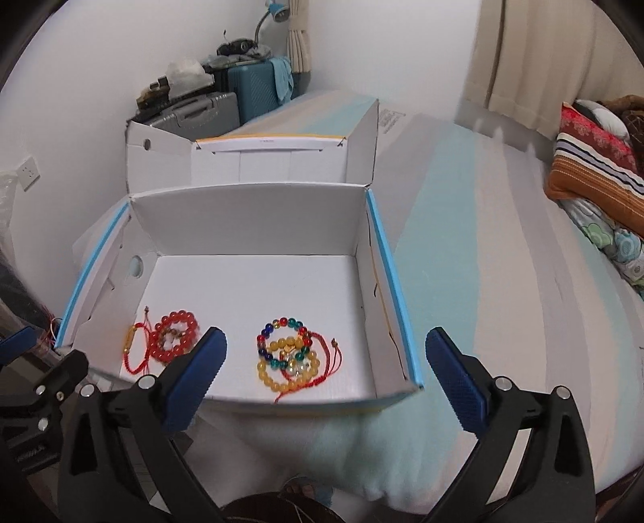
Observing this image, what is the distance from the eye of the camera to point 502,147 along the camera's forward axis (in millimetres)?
849

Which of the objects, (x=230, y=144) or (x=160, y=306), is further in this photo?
(x=230, y=144)

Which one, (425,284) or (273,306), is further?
(425,284)

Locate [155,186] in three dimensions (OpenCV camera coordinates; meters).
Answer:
(-0.287, -0.125, 0.323)

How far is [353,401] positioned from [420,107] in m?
1.301

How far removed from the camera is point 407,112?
0.974 m

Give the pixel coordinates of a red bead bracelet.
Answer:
(175, 334)

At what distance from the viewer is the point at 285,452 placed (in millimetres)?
196

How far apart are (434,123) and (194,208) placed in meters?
1.072

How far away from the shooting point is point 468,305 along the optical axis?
1.046ft

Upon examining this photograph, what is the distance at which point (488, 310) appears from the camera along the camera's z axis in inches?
12.31

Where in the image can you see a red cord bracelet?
[135, 348]

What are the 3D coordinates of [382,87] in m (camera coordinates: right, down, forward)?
(0.273, -0.886, 1.012)

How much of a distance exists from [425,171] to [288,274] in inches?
19.96

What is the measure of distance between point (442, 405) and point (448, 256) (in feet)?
0.806

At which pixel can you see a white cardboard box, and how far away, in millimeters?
(250,217), 309 millimeters

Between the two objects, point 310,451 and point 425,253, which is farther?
point 425,253

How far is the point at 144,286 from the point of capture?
0.301 meters

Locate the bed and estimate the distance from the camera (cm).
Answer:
(483, 282), 35.2 cm

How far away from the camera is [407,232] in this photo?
0.422 m

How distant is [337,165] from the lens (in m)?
0.492
